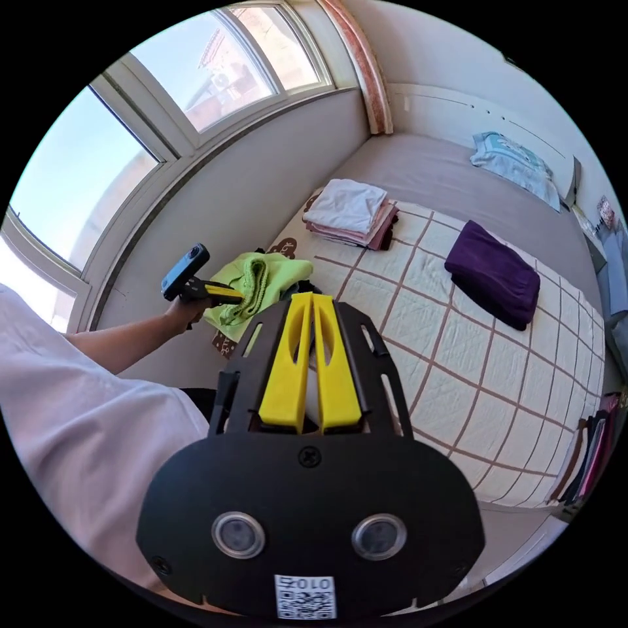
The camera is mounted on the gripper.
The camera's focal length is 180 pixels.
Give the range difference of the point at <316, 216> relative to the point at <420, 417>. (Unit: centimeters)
16.7 cm

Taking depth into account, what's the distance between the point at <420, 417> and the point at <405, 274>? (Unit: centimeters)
39.7 cm

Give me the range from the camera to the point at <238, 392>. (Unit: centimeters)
6.6 cm

